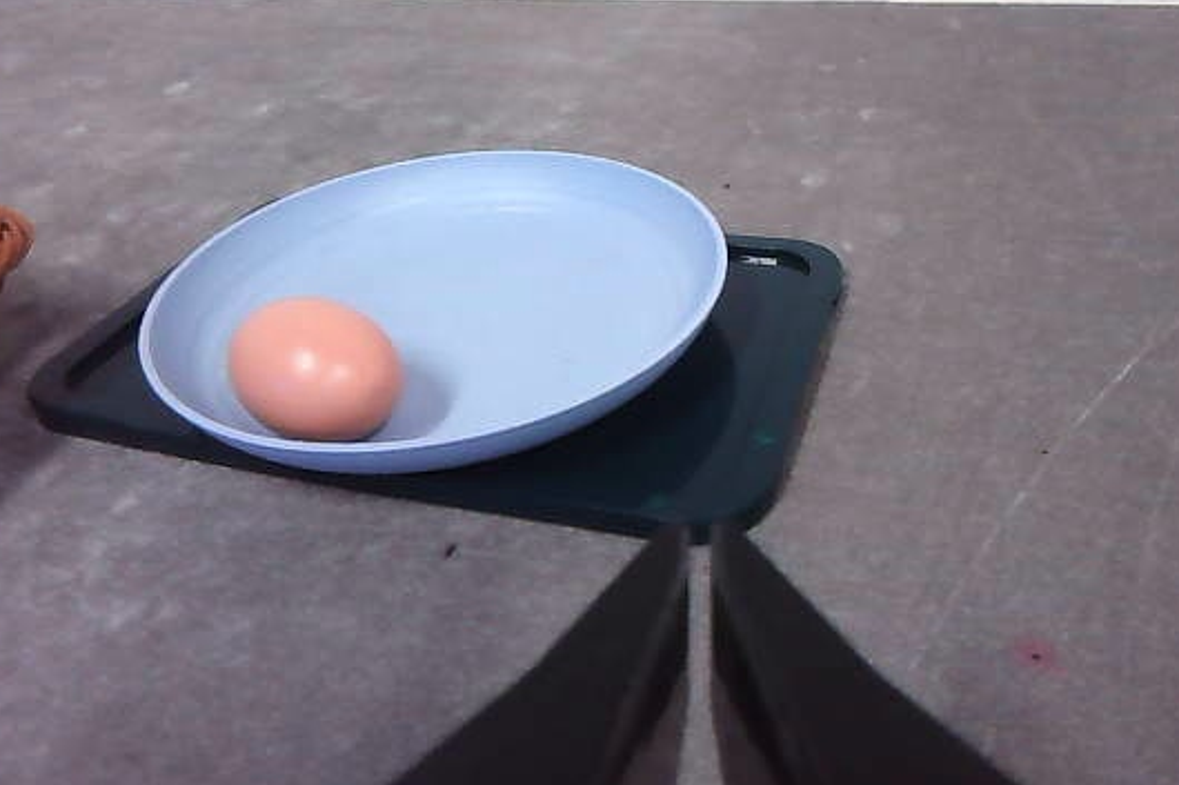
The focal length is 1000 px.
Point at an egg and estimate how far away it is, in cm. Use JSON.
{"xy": [314, 368], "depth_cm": 29.7}
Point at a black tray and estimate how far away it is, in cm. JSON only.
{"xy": [732, 423], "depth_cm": 32.1}
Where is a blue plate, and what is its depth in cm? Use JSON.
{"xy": [546, 259], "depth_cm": 40.8}
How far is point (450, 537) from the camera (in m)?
0.294
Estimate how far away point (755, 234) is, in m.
0.435
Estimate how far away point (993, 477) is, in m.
0.302
